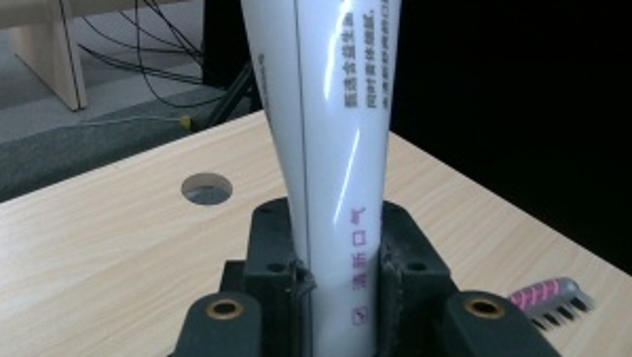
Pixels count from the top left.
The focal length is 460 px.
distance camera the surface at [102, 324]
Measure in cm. 31.1 centimetres
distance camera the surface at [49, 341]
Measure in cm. 29.3 centimetres
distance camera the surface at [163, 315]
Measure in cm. 32.6 centimetres
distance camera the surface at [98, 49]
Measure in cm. 187.6 centimetres
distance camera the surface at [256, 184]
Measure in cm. 46.4 centimetres
